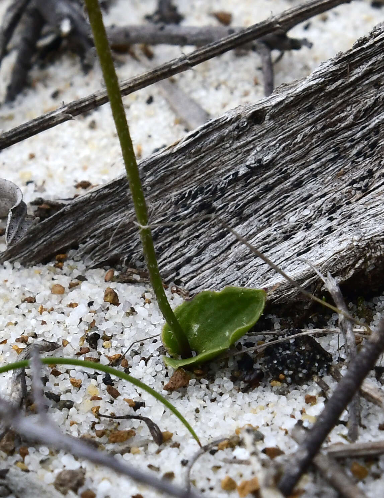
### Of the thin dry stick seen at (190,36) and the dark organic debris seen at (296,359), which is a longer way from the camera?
the thin dry stick

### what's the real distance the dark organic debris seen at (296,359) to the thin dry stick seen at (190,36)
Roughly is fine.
~12 cm

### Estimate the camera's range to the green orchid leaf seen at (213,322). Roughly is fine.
~15 cm

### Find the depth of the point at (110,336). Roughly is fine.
~16 cm

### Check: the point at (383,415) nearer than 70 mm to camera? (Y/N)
N

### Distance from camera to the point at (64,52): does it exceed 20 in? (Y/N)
N

